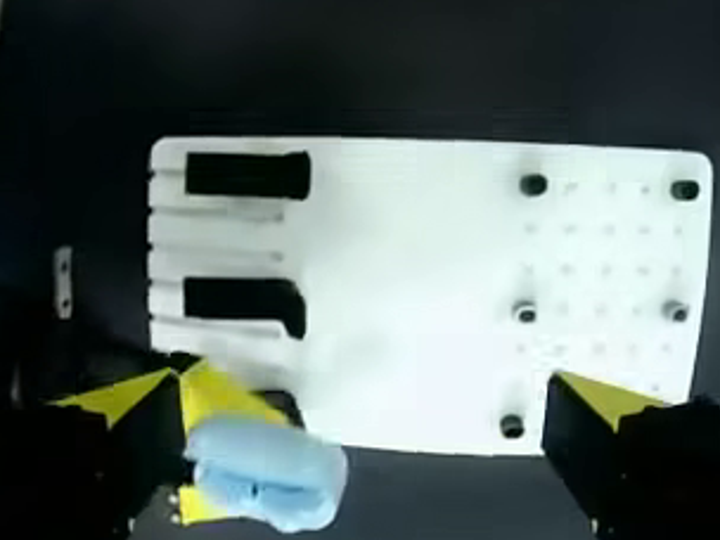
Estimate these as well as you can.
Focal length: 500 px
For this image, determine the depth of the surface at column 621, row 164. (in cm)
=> 21.4
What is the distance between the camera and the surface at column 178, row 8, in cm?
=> 24.5
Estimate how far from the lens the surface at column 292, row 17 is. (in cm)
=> 23.6
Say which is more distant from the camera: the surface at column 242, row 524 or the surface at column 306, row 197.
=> surface at column 242, row 524
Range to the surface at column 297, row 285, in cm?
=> 24.9
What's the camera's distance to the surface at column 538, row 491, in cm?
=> 25.1
